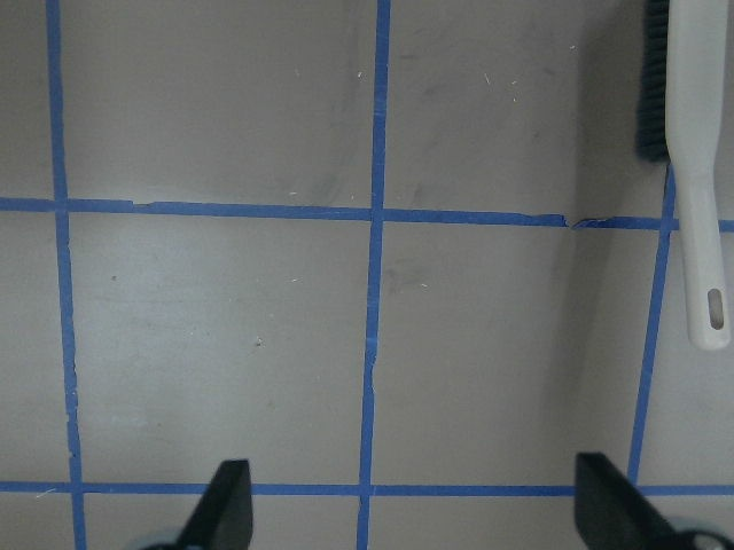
**Question:** Checking: how far is the spot at (254, 324) from my camera right now? A rough figure will do.
**Answer:** 43 cm.

**Question:** Camera distance of the spot at (564, 126)? A rough figure will do.
**Answer:** 42 cm.

**Question:** If you stretched a string from the spot at (325, 489) straight to the spot at (502, 251), how long would it be? A rough figure will do.
**Answer:** 25 cm.

**Question:** The spot at (396, 377) is how far from the camera? A rough figure will do.
**Answer:** 45 cm.

**Question:** So which is further, the spot at (325, 489) or the spot at (203, 83)?
**Answer:** The spot at (325, 489).

**Question:** The spot at (502, 251) — depth? A rough figure will do.
**Answer:** 43 cm.

**Question:** What's the camera's distance to the spot at (46, 382)? A rough figure will do.
**Answer:** 43 cm.

**Question:** how far is it the spot at (396, 377) to the spot at (254, 324)
A rough figure will do.
**Answer:** 13 cm.

